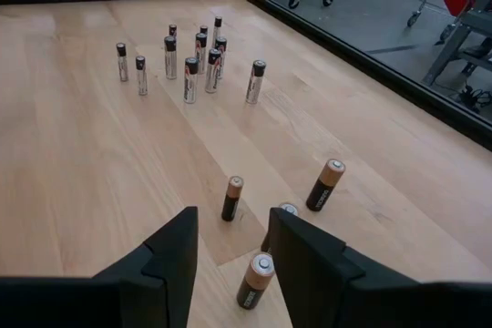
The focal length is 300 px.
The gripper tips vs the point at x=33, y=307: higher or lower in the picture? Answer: higher
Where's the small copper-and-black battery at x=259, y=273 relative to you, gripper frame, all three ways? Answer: right: 0.6 inches, down: 1.8 inches, forward: 0.9 inches
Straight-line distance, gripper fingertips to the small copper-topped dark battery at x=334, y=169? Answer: 5.0 inches
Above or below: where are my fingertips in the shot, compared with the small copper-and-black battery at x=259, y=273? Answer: above
